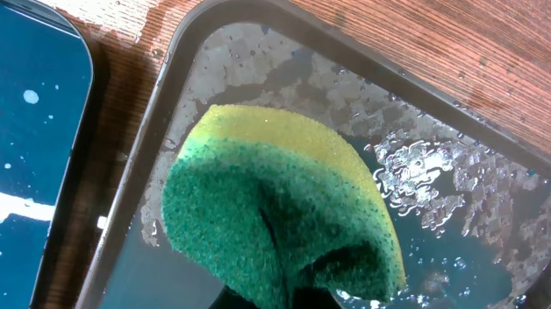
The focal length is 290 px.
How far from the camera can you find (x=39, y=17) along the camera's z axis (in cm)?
15.0

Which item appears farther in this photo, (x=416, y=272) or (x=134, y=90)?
(x=416, y=272)

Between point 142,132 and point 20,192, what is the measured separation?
8.6 centimetres

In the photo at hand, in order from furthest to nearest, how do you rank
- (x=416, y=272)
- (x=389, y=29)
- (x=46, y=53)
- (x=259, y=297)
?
(x=416, y=272) > (x=389, y=29) > (x=46, y=53) > (x=259, y=297)

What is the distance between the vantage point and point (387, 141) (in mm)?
209

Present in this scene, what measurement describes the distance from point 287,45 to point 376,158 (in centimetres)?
10.4

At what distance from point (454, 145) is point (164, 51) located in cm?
21.9

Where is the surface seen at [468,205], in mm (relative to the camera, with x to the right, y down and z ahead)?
(165, 43, 239)

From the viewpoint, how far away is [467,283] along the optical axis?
265mm

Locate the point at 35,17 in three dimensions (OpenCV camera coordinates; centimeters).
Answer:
(-12.6, -7.2, 15.0)

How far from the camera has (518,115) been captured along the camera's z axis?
8.92 inches

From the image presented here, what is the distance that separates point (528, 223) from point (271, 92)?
0.883 ft

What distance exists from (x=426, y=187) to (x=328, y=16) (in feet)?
0.498

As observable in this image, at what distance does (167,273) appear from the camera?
0.207 meters

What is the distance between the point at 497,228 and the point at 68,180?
0.343m

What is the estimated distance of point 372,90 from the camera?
0.642 feet

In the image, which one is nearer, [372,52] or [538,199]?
[372,52]

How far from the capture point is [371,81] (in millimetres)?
193

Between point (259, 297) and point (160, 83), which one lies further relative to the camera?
point (160, 83)

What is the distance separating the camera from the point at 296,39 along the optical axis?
0.177 meters

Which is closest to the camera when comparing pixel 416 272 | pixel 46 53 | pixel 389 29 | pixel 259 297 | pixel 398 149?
pixel 259 297

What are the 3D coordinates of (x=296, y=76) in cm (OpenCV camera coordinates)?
(1.3, -5.0, 18.4)

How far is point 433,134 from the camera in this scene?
21.4 centimetres
